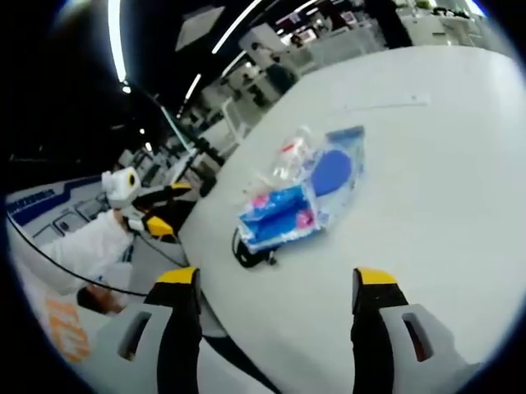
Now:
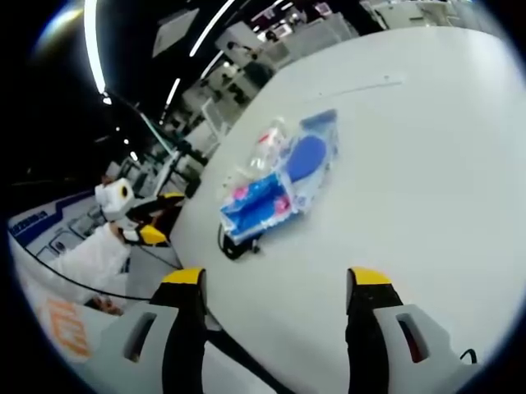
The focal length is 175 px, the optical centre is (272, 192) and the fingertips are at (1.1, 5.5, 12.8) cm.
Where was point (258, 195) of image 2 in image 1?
[281, 207]
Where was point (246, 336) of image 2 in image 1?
[254, 347]
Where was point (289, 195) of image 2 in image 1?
[313, 211]
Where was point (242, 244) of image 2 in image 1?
[259, 253]
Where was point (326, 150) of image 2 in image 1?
[352, 167]
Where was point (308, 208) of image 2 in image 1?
[331, 224]
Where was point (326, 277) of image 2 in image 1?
[342, 296]
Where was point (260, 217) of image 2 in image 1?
[280, 229]
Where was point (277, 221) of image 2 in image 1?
[298, 235]
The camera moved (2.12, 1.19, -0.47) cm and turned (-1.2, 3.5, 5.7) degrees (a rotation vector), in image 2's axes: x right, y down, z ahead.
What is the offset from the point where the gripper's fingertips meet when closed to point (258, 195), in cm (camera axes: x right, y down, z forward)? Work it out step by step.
In image 1: (281, 207)
Lens distortion: small
Without the rotation = (281, 207) rotated by (1.2, -3.5, -5.7) degrees = (272, 203)
Shift in x = 272 - 258 = 14 px
Pixels from centre = 272 - 272 = 0 px
Depth = (focal length * move right - pixels from centre * move ahead) / shift = (175 * 2.12 - 0 * (-0.47)) / 14 = (371 - 0) / 14 = 371 / 14 = 26.5 cm
Right of the camera = (x - centre x) * depth / focal length = (258 - 272) * 26.5 / 175 = -2.1 cm
Down from the camera = (y - centre y) * depth / focal length = (195 - 192) * 26.5 / 175 = 0.5 cm
From the fingertips = (right, down, depth) - fingertips = (-2.1, 0.5, 26.5) - (1.1, 5.5, 12.8) = (-3.2, -5.0, 13.7) cm
Between the fingers? no
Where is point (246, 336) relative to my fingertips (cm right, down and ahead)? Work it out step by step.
In image 1: (254, 347)
Lens distortion: too large to triangulate
Depth by eye ~ 19.1 cm
Right of the camera ~ -3.9 cm
Down from the camera ~ 21.5 cm
From the fingertips = (right, down, depth) - fingertips = (-3.9, 21.5, 19.1) - (1.1, 5.5, 12.8) = (-5.0, 16.0, 6.3) cm
Between the fingers? no
